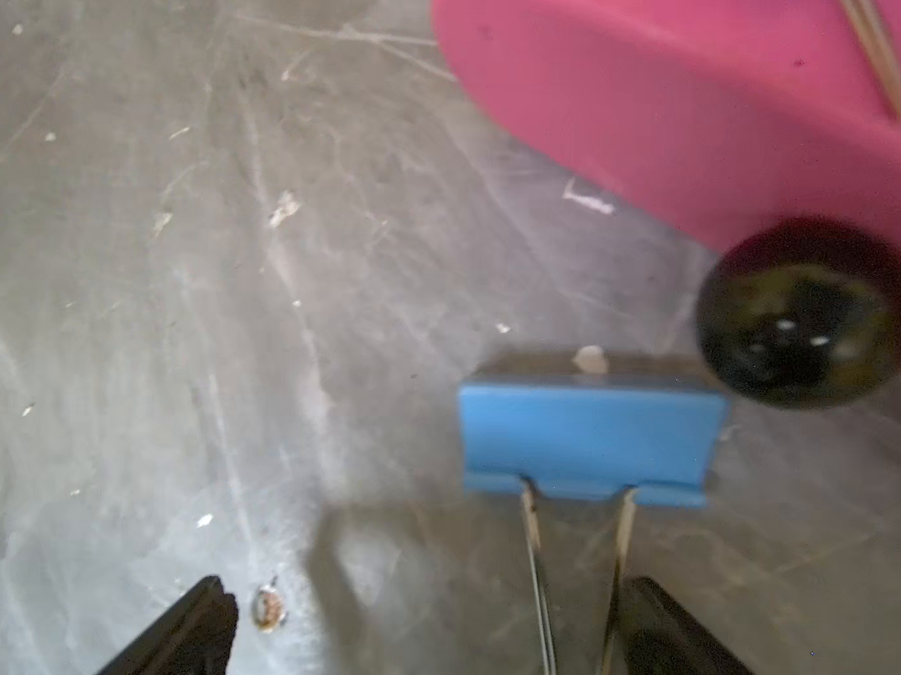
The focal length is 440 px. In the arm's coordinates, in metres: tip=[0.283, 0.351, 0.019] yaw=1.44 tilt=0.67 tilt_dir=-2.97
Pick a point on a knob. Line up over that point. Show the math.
Knob: pixel (807, 312)
Going straight down, the gripper lands at: (432, 580)
Error right in the picture ≈ 0.067 m
Error up in the picture ≈ 0.051 m
Picture right, in the arm's axes = (cos(yaw), sin(yaw)) = (cos(1.44), sin(1.44)) = (0.130, 0.991)
Picture up, in the arm's axes = (-sin(yaw), cos(yaw)) = (-0.991, 0.130)
Move = error right × picture right + error up × picture up = 0.067 × (0.130, 0.991) + 0.051 × (-0.991, 0.130) = (-0.042, 0.073) m
New position = tip + move = (0.283, 0.351) + (-0.042, 0.073) = (0.241, 0.424) m
Length of the move = √((-0.042)² + 0.073²) = 0.084 m
Lined up before moving (within 0.02 m)? 0.084 ≥ 0.02, so no
